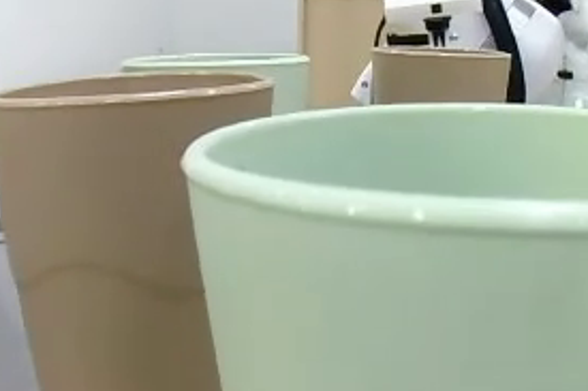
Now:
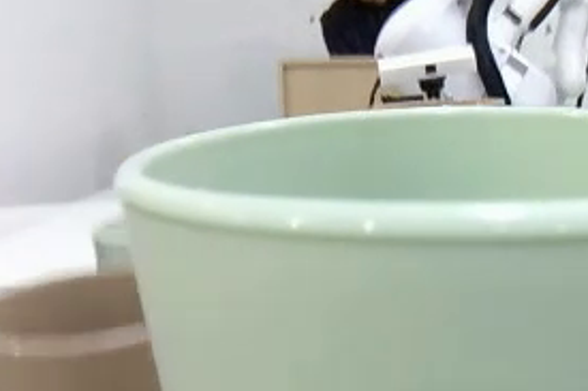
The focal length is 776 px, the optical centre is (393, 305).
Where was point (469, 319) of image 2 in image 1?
moved
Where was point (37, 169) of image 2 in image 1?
hidden
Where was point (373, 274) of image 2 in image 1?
moved
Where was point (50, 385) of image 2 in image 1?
[71, 151]
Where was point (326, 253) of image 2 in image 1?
moved
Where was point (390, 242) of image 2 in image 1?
moved
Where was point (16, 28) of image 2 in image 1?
out of view
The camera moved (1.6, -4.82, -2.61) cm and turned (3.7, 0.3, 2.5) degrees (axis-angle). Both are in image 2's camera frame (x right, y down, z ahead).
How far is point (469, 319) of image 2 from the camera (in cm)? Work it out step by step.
Match in image 1: it moved, so can't triangulate
Depth by eye ≈ 5.6 cm
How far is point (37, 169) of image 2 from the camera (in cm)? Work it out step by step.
Match in image 1: hidden, so can't triangulate
Depth by eye ≈ 222.0 cm
